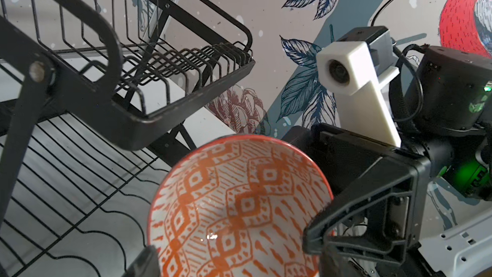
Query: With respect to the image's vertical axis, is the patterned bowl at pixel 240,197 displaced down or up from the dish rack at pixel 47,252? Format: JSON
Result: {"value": "up"}
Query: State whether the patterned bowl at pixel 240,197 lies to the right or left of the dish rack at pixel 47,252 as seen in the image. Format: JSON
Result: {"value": "right"}
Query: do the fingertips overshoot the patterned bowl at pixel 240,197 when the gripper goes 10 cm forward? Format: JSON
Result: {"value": true}
